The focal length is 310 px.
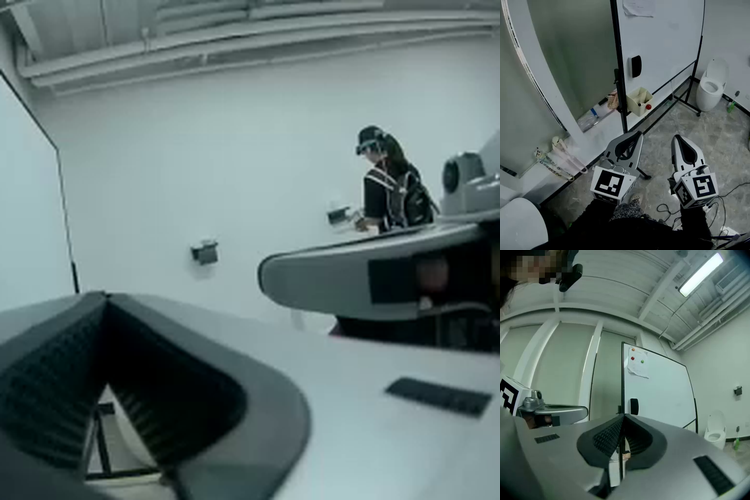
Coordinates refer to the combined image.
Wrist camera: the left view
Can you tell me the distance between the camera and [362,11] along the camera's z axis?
8.257ft

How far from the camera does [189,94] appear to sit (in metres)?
2.519

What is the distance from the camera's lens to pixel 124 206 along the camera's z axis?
2299 millimetres

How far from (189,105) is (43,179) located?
1.849 m

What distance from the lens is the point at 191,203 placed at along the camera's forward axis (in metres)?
2.463

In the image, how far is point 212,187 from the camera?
2.519 m

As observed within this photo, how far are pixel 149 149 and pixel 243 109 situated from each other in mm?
915

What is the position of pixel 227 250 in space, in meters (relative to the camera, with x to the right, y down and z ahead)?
(-0.171, 0.002, 2.530)

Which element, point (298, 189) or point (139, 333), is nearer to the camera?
point (139, 333)

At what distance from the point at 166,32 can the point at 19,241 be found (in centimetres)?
209.6

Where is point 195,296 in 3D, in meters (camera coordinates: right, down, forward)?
(-0.386, 0.349, 2.445)

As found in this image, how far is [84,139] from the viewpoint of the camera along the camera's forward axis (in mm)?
2213

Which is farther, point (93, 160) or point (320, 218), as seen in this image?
point (320, 218)

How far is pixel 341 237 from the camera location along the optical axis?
2834 millimetres

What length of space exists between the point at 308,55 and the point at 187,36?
136.9 centimetres

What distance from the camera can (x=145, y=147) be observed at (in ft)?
7.783
